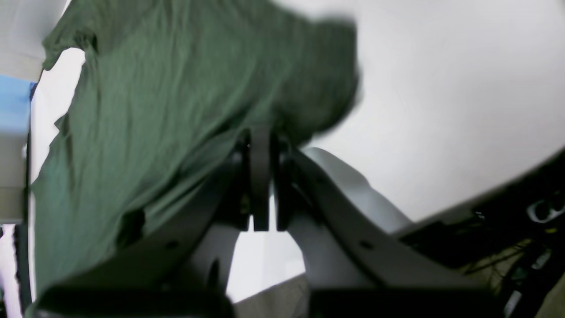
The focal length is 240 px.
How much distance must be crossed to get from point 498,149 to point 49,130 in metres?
0.718

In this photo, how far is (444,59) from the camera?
113mm

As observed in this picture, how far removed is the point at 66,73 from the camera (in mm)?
476

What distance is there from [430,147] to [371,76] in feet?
0.160

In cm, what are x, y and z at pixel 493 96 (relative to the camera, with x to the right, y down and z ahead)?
(8.9, -2.7, 10.1)

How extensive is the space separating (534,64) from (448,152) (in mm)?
45

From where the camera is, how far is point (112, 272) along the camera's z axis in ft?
0.159

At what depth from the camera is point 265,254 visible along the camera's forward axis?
0.164m

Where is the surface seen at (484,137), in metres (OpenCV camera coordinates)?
(0.086, -0.009, 0.102)

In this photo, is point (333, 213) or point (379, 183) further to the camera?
point (379, 183)

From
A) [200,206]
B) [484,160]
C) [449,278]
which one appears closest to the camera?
[449,278]

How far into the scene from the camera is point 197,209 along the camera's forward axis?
7.1 centimetres

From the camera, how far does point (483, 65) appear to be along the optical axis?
10.4 cm

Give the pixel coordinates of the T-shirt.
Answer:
[154,111]

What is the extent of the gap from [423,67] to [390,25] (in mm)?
31

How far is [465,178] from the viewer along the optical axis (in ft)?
0.344

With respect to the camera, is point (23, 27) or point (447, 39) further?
point (23, 27)

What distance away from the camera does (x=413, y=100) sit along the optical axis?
118 mm
